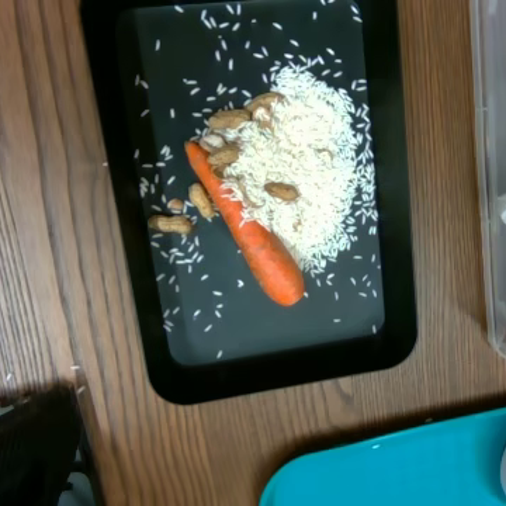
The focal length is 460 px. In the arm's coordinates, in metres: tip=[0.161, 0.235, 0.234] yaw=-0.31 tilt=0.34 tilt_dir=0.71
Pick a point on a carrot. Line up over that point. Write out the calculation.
Carrot: pixel (274, 269)
Spot straight below the gripper: (235, 247)
Gap right in the image ~ 0.026 m
Gap up in the image ~ -0.012 m
Image right, in the arm's axes = (cos(yaw), sin(yaw)) = (cos(-0.31), sin(-0.31)) = (0.952, -0.305)
Image up, in the arm's axes = (-sin(yaw), cos(yaw)) = (0.305, 0.952)
Move = gap right * image right + gap up * image up = 0.026 * (0.952, -0.305) + (-0.012) * (0.305, 0.952) = (0.021, -0.019) m
New position = tip + move = (0.161, 0.235) + (0.021, -0.019) = (0.182, 0.216) m
Length of the move = sqrt(0.021**2 + (-0.019)**2) = 0.028 m
Lined up before moving (within 0.02 m)? 0.028 >= 0.02, so no
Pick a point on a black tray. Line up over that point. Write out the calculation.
Black tray: pixel (346, 332)
Spot straight below the gripper: (235, 247)
Gap right in the image ~ 0.085 m
Gap up in the image ~ -0.067 m
Image right, in the arm's axes = (cos(yaw), sin(yaw)) = (cos(-0.31), sin(-0.31)) = (0.952, -0.305)
Image up, in the arm's axes = (-sin(yaw), cos(yaw)) = (0.305, 0.952)
Move = gap right * image right + gap up * image up = 0.085 * (0.952, -0.305) + (-0.067) * (0.305, 0.952) = (0.060, -0.090) m
New position = tip + move = (0.161, 0.235) + (0.060, -0.090) = (0.221, 0.145) m
Length of the move = sqrt(0.060**2 + (-0.090)**2) = 0.108 m
Lined up before moving (within 0.02 m)? 0.108 >= 0.02, so no
